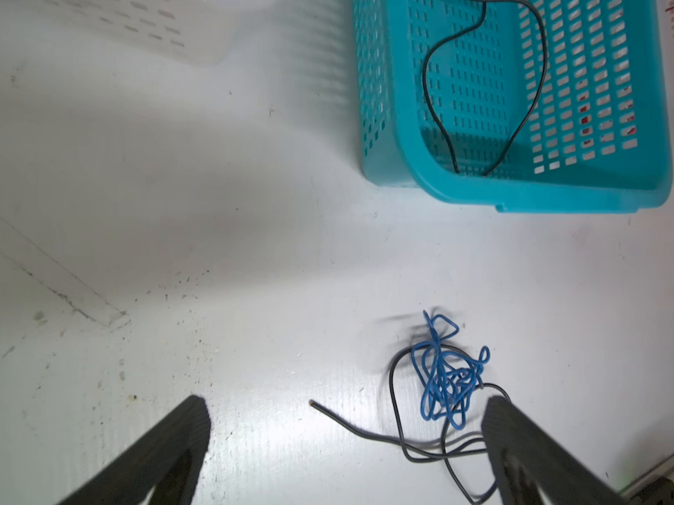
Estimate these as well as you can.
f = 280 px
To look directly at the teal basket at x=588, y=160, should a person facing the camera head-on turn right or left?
left
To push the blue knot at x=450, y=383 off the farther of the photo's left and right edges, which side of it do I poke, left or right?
right
